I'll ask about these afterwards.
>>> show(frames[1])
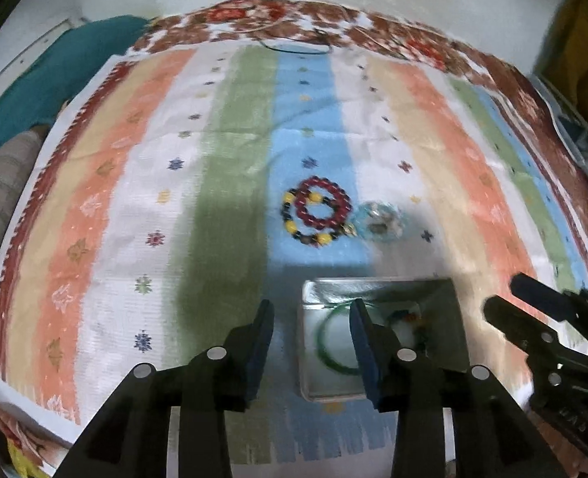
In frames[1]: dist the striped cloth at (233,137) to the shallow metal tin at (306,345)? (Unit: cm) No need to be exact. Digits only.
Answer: 30
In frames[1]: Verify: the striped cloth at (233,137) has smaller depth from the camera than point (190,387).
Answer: nope
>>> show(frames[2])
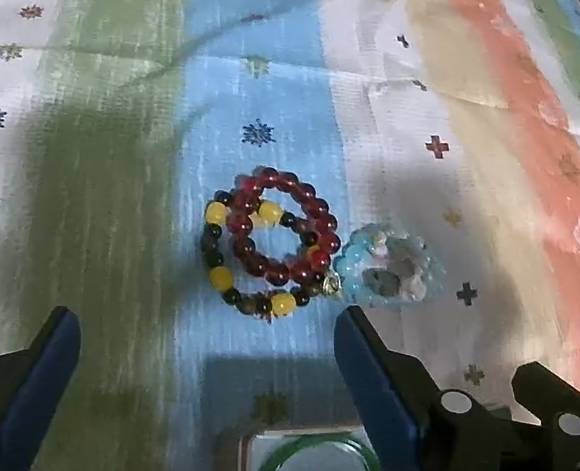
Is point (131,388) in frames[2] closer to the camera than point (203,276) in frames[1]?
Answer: yep
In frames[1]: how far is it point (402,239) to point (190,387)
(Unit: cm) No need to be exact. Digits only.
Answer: 28
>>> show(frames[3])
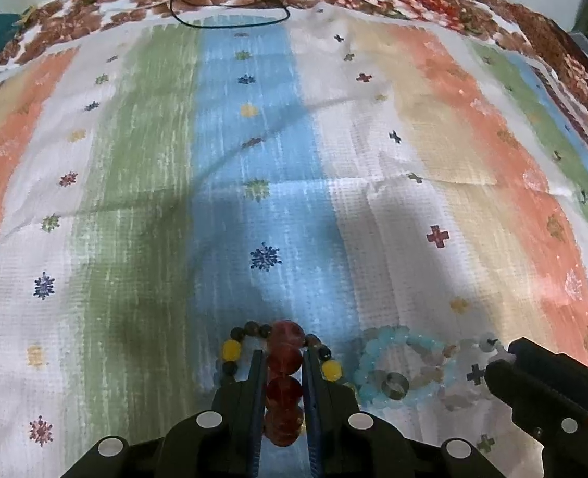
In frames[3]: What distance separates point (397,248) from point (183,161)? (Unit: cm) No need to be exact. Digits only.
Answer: 20
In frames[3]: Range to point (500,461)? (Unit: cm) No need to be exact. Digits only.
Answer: 16
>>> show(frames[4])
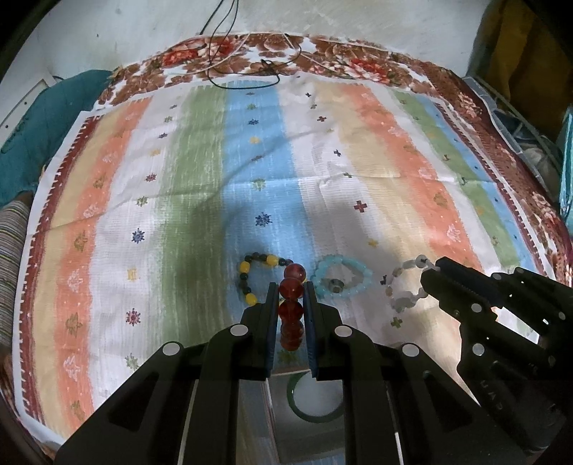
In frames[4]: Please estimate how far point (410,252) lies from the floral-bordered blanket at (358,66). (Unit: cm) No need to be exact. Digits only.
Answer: 69
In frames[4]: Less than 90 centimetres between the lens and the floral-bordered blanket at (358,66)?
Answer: yep
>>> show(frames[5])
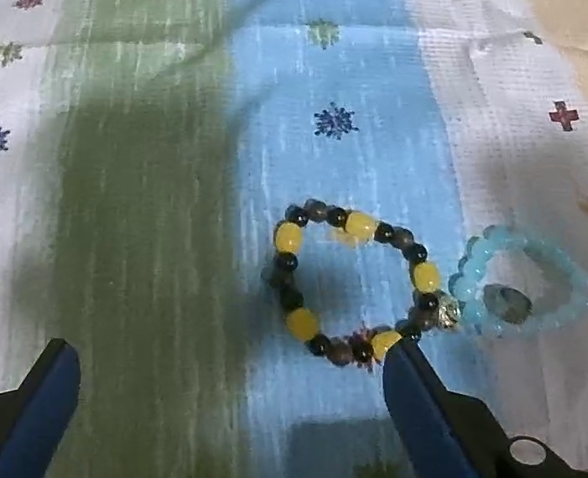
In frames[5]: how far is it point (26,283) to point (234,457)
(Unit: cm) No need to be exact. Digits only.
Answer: 12
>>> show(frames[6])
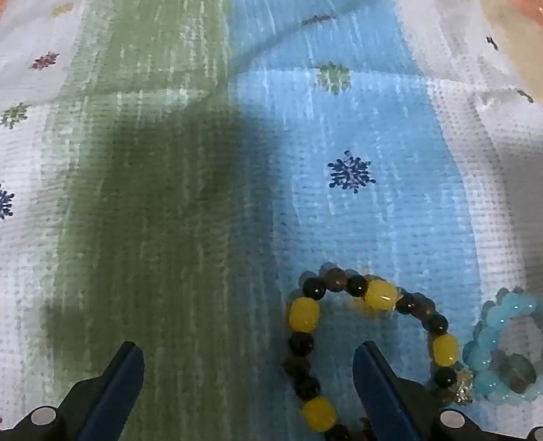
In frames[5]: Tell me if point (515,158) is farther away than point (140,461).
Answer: yep
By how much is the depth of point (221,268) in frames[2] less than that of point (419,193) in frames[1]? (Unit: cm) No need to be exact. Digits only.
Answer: 8
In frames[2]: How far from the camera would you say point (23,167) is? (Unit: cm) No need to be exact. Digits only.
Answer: 23
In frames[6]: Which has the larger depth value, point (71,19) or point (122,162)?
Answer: point (71,19)
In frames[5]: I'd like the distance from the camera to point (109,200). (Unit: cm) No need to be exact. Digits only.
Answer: 23
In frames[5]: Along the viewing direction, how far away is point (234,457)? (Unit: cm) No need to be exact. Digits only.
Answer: 20
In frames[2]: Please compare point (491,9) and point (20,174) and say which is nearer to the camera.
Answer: point (20,174)
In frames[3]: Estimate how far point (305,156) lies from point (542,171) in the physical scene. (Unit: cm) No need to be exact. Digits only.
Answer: 33
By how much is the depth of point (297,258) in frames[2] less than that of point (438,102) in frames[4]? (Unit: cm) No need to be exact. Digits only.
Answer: 34
